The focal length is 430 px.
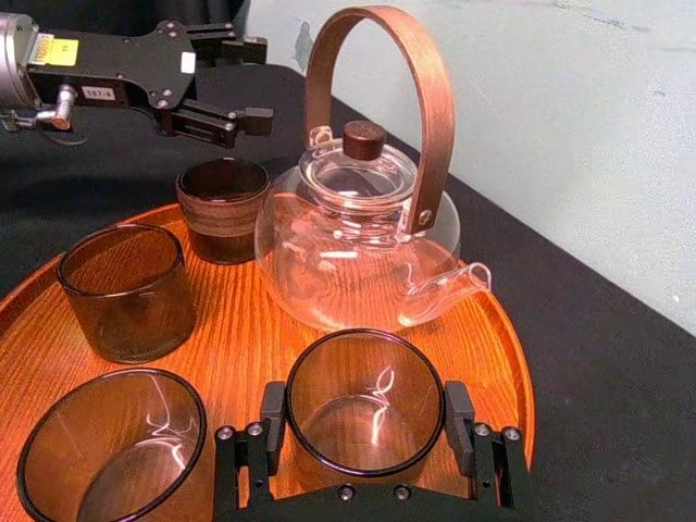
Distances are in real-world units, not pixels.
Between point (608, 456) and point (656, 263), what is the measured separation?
17.0cm

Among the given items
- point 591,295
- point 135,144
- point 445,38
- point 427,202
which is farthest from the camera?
point 135,144

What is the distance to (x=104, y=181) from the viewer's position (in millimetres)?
427

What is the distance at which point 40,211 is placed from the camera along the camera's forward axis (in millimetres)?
380

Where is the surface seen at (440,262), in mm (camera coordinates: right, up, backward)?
(55, 3, -259)

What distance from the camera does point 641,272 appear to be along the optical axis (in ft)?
1.120

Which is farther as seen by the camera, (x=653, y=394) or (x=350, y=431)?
(x=653, y=394)

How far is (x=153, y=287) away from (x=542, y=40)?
1.176 feet

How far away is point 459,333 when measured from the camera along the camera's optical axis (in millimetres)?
299

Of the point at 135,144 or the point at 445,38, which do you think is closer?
the point at 445,38

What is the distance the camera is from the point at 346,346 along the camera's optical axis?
7.84 inches

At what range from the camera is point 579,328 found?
31.3cm

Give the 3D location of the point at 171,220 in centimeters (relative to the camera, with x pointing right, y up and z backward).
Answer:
(-15.7, 4.1, -37.3)

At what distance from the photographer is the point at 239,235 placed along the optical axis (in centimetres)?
32.0

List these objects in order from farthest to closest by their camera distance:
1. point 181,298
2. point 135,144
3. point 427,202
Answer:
point 135,144 > point 181,298 > point 427,202

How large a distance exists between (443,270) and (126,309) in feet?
0.600

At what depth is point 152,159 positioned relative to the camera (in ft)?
1.537

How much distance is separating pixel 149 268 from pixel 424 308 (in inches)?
7.32

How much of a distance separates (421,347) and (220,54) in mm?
267

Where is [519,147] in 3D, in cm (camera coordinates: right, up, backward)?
(16.1, 11.5, -40.8)

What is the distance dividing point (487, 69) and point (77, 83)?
0.347 m

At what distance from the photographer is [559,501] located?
0.218m

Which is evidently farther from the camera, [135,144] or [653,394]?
[135,144]
